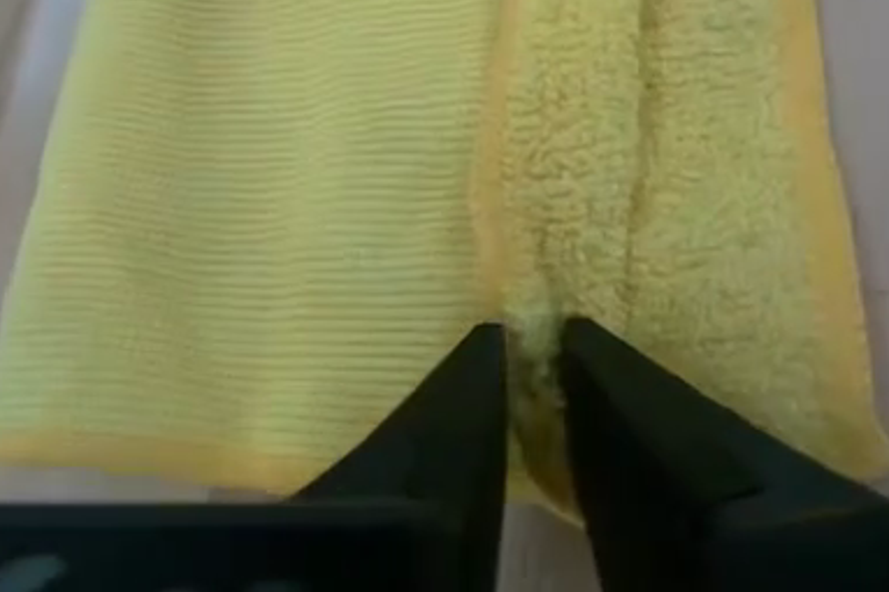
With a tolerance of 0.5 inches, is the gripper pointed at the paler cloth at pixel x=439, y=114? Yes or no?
No

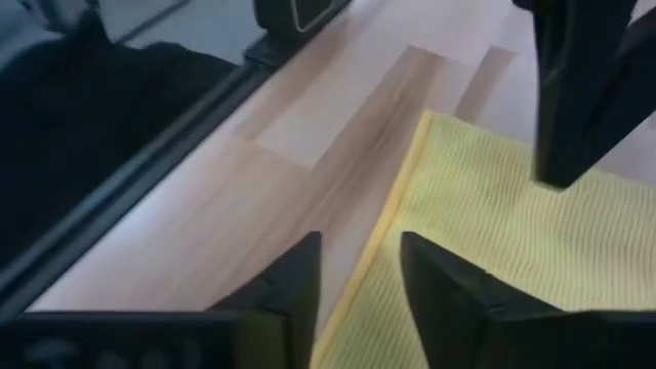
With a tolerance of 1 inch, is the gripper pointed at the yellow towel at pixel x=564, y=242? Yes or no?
No

